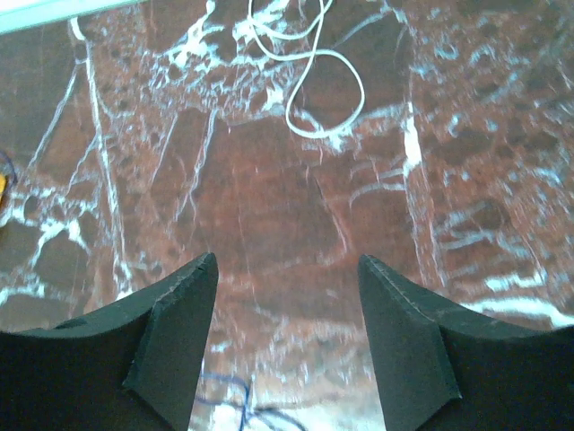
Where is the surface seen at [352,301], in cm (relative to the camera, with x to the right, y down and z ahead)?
(4.8, 6.3, 26.8)

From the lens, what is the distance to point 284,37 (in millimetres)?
286

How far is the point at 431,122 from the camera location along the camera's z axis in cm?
25.2

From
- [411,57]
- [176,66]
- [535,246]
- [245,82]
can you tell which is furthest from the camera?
[176,66]

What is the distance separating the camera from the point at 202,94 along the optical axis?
30.9 cm

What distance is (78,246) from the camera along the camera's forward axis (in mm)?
351

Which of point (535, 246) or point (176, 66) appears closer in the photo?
point (535, 246)

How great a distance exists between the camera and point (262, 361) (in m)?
0.290

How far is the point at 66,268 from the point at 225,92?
0.241 m

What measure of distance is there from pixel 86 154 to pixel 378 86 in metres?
0.285

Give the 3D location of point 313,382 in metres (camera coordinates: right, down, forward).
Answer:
(0.019, 0.130, 0.277)

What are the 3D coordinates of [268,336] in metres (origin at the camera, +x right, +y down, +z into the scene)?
(-0.017, 0.097, 0.288)

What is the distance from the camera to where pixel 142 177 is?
1.076 ft

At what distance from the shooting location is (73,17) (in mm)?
355

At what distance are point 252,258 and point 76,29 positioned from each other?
0.299 meters

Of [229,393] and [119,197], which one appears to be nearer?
[229,393]

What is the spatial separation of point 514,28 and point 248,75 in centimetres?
19.7

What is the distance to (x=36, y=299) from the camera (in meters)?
0.368

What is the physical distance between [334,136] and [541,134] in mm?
140

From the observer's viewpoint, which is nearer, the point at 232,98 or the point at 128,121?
the point at 232,98

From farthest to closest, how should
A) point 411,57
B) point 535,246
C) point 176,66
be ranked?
point 176,66, point 411,57, point 535,246

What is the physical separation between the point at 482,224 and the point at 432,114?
0.085 metres

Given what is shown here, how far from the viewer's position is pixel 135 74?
332mm
